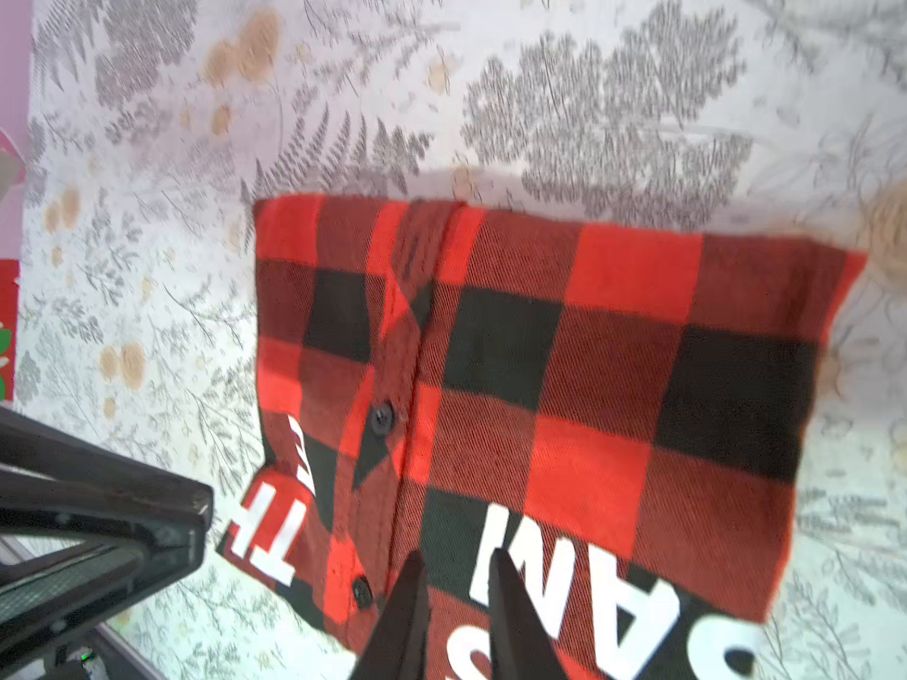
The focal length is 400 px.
If the robot picked up the shirt seen at (537, 387) and carried it over to the black button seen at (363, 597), would it move up or down in the image? down
Looking at this wrist camera image, in which direction, left or right, would the black button have to be shifted to sit in line with the gripper? right
To bring the black button to the shirt seen at (537, 387), should the robot move it toward the left or the right side of the image? right
